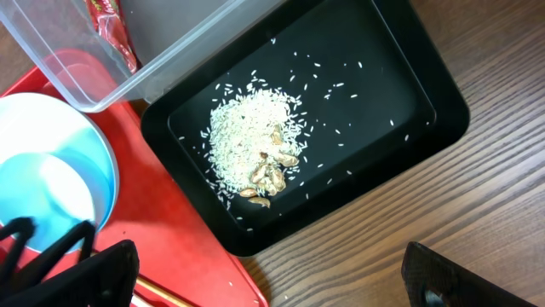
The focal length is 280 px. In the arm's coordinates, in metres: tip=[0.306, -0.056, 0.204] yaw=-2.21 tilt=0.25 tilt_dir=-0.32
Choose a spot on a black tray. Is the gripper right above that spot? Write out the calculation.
Black tray: pixel (337, 31)
Spot straight below the gripper: (286, 148)
Offset right in the picture ~ 0.048 m
Offset up in the picture ~ 0.119 m
Picture right, in the arm's axes = (cos(yaw), sin(yaw)) = (cos(-2.21), sin(-2.21)) = (-0.597, -0.803)
Picture up, in the arm's axes = (-sin(yaw), cos(yaw)) = (0.803, -0.597)
Move = offset right * picture right + offset up * picture up = 0.048 * (-0.597, -0.803) + 0.119 * (0.803, -0.597) = (0.067, -0.110) m
Target = tip + move = (0.306, -0.056) + (0.067, -0.110) = (0.373, -0.166) m
Length of the move = sqrt(0.067**2 + (-0.110)**2) = 0.129 m
Lined up (within 0.02 m)? 0.129 >= 0.02, so no
